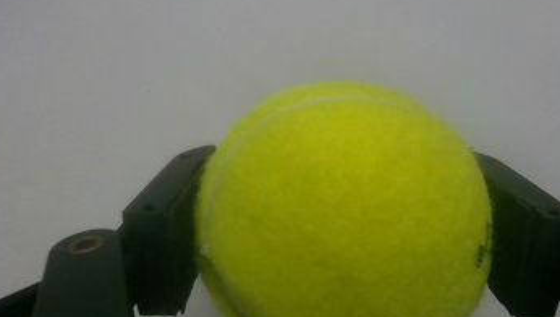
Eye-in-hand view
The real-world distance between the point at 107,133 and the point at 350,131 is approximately 13.1 centimetres.
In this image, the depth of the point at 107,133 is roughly 16.3 centimetres.
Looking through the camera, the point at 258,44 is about 19.0 centimetres away.
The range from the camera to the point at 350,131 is 7.0 centimetres.
